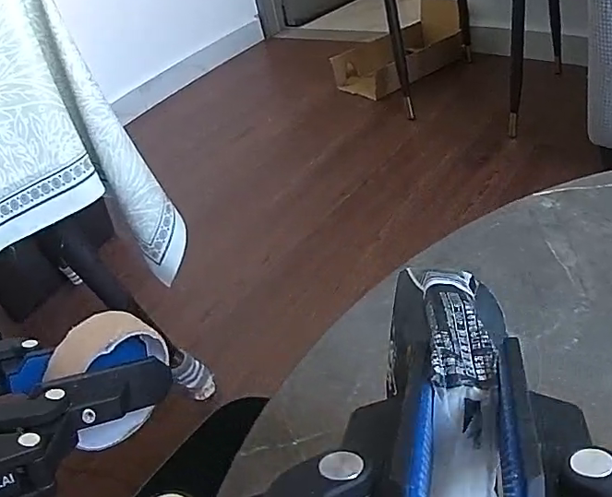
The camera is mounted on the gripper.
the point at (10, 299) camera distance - 4 feet
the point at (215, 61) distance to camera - 7 feet
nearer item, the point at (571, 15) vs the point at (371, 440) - The point at (371, 440)
